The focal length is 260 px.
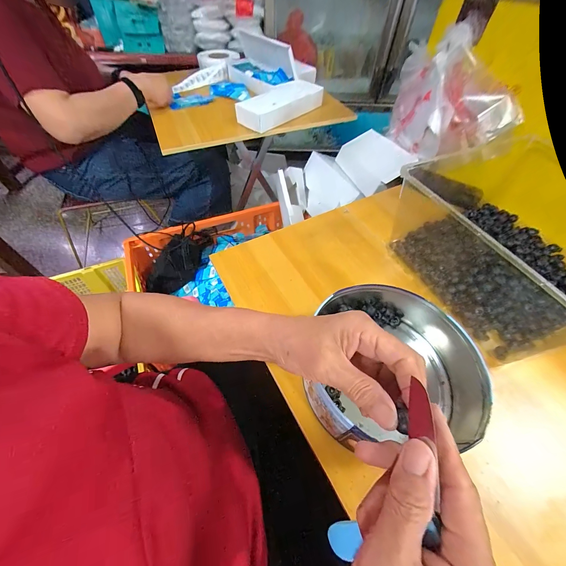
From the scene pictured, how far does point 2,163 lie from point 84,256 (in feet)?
2.227

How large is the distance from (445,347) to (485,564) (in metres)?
0.263

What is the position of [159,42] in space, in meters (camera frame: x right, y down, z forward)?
(-0.623, -1.213, 1.326)

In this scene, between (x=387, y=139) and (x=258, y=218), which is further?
(x=258, y=218)

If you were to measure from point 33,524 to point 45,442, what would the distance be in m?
0.044

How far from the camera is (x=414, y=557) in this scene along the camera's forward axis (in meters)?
0.136

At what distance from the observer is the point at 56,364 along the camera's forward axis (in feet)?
0.698

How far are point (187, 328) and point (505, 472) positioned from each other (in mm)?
385

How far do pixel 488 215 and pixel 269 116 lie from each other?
63.0 centimetres

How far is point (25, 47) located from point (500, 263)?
126.2 centimetres

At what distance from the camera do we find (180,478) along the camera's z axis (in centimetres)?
26.9

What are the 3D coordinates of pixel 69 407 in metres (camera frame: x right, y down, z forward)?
(-0.165, 0.096, 0.203)

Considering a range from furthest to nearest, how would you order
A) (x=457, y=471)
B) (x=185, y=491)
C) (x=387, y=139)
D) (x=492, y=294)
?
(x=387, y=139), (x=492, y=294), (x=185, y=491), (x=457, y=471)

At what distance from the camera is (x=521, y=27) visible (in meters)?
0.470

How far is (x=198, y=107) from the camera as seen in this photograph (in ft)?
2.670

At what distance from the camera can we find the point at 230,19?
1.262m

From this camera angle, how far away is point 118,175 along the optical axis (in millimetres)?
810

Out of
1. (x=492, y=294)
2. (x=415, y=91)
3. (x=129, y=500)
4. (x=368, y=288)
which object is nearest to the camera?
(x=129, y=500)

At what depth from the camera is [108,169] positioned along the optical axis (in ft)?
2.579

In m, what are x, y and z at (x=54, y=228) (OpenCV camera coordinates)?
(-1.079, -0.255, 1.237)

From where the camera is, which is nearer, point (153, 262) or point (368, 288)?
point (368, 288)

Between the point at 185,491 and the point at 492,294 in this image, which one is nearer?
the point at 185,491

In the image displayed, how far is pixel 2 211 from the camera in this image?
1260 millimetres
